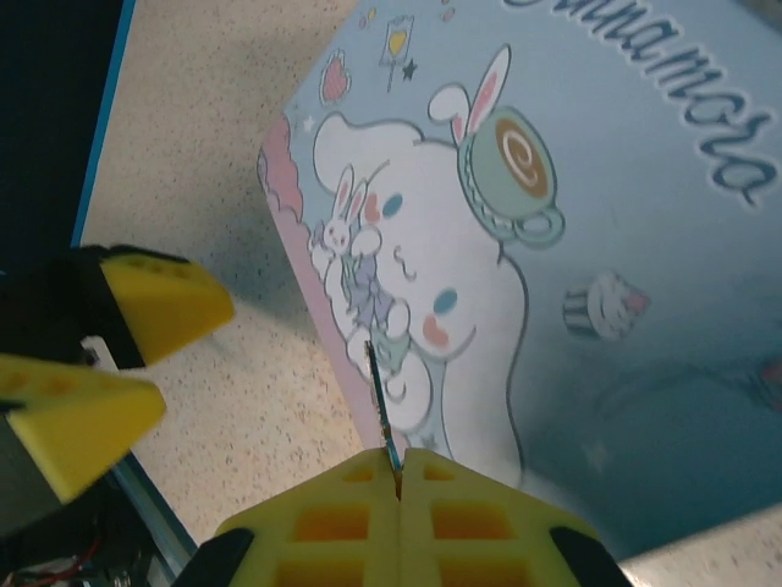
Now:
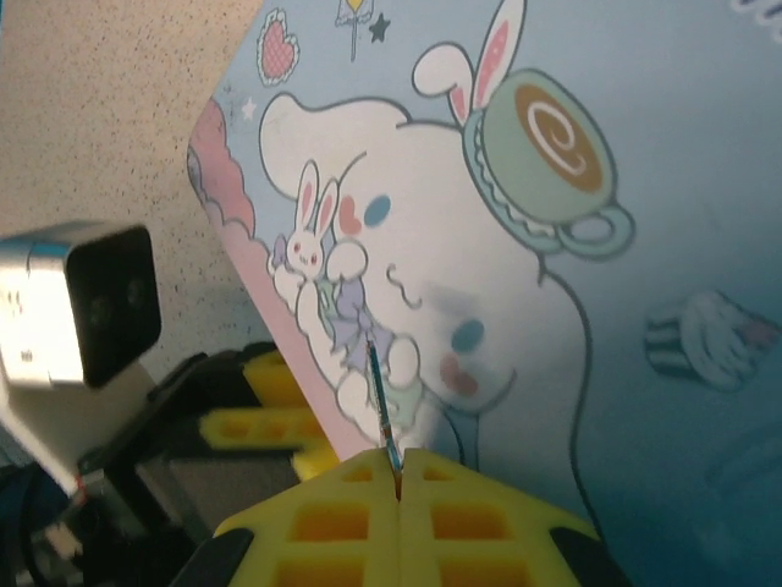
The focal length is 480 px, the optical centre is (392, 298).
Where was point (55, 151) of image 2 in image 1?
[161, 145]
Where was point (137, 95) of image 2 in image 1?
[243, 98]
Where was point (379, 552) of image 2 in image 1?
on the gripper
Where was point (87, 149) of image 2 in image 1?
[190, 144]
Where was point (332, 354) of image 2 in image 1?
moved
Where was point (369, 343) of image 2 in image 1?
moved
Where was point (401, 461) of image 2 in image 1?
on the gripper
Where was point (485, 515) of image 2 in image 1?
on the gripper
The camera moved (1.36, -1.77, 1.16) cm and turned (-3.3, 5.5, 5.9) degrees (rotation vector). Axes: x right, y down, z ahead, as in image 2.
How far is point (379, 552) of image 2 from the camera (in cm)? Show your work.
In image 1: it moves with the camera, so can't triangulate
Depth ≈ 5.9 cm
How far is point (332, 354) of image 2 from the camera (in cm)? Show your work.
In image 1: it moved, so can't triangulate
Depth ≈ 11.1 cm
